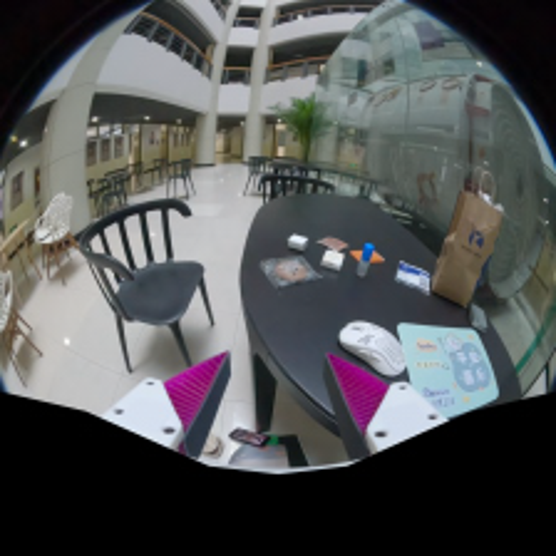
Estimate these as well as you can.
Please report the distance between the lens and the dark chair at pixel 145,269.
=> Around 0.958 m
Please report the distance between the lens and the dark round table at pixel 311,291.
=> Around 0.446 m
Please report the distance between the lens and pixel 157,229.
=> Around 2.639 m
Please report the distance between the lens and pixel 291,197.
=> Around 1.140 m
